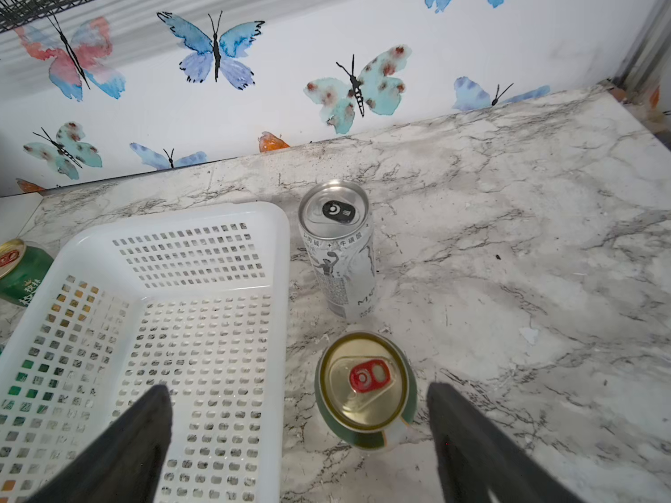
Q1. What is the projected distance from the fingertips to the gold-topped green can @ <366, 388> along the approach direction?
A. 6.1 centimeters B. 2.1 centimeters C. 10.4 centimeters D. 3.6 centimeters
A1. A

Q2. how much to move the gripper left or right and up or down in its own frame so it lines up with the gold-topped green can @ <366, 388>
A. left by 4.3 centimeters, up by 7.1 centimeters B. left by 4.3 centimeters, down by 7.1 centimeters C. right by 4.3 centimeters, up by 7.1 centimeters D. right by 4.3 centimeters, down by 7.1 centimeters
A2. D

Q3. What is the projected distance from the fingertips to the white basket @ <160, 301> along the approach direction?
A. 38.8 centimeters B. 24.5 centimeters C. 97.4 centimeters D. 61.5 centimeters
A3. B

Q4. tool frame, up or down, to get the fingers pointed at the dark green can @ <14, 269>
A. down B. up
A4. A

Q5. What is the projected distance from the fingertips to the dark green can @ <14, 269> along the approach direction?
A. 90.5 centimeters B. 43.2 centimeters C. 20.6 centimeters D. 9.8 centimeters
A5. C

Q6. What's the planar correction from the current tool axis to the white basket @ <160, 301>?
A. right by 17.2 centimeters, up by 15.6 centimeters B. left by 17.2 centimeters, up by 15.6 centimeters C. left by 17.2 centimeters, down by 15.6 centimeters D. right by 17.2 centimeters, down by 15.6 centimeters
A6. C

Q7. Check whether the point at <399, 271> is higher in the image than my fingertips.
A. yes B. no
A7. A

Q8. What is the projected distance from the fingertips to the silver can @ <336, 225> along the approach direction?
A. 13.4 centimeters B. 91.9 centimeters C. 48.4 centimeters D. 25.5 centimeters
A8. A

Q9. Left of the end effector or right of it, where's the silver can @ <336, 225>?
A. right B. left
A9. A

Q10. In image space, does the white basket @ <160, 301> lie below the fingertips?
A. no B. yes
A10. A

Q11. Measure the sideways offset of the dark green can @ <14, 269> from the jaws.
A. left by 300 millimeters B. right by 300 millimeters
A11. A

